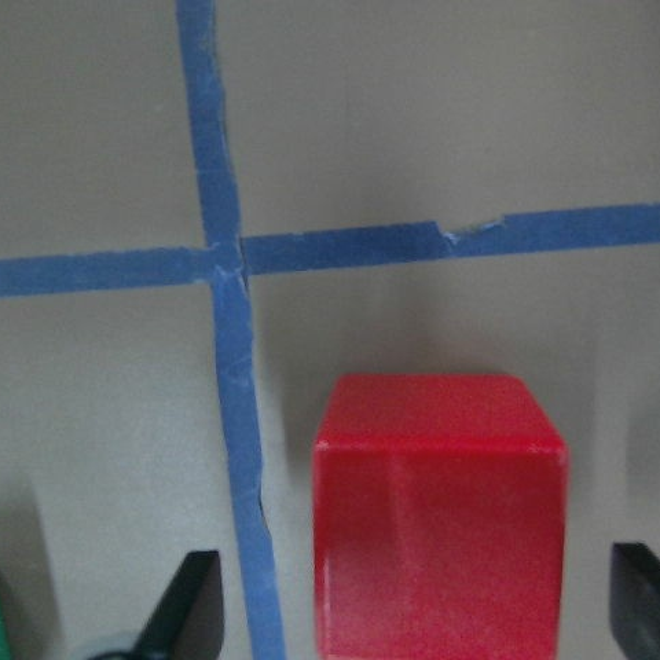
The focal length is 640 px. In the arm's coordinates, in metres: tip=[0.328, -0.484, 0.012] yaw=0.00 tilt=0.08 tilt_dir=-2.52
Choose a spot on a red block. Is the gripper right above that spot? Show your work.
Red block: pixel (439, 470)
Going straight down, the gripper lands at: (412, 564)
Gap right in the picture ~ 0.005 m
Gap up in the picture ~ 0.037 m
Picture right, in the arm's axes = (cos(yaw), sin(yaw)) = (cos(0.00), sin(0.00)) = (1.000, 0.000)
Picture up, in the arm's axes = (-sin(yaw), cos(yaw)) = (0.000, 1.000)
Move = gap right * picture right + gap up * picture up = 0.005 * (1.000, 0.000) + 0.037 * (0.000, 1.000) = (0.005, 0.037) m
Goal = tip + move = (0.328, -0.484) + (0.005, 0.037) = (0.333, -0.447) m
Distance to move = sqrt(0.005**2 + 0.037**2) = 0.037 m
Lined up (within 0.02 m)? 0.037 >= 0.02, so no
